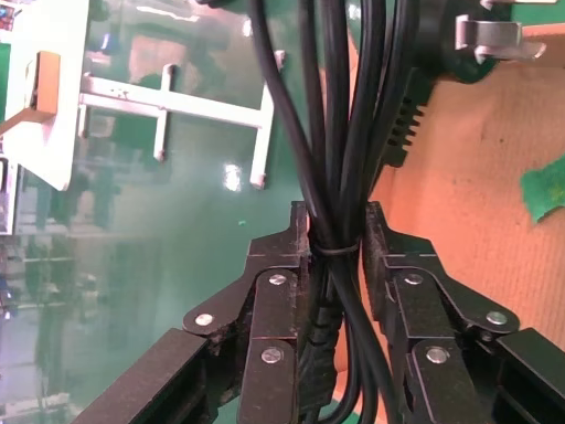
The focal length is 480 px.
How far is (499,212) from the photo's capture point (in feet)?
0.975

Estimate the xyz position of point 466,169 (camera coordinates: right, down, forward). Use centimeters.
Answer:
(12.3, -2.8, 31.5)

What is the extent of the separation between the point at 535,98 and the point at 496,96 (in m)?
0.026

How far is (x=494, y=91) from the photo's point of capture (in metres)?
0.301

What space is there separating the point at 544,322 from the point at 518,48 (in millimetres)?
158

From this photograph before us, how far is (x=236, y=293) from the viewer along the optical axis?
12.0cm

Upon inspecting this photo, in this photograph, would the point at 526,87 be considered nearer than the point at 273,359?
No

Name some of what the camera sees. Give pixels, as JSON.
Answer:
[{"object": "power cord", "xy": [336, 75]}, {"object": "pronged plug", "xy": [461, 21]}]

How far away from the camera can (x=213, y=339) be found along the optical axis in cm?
10.3

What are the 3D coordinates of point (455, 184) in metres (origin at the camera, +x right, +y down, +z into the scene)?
(0.118, -0.018, 0.322)

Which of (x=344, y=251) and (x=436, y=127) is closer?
(x=344, y=251)

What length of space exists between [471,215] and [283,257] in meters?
0.220

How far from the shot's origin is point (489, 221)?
0.992 ft

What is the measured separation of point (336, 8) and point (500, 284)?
230 millimetres

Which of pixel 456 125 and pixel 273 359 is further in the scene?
pixel 456 125

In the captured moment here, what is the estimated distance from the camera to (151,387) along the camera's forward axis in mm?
88

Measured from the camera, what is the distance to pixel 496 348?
9.9 centimetres

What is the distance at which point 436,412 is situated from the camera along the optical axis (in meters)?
0.079
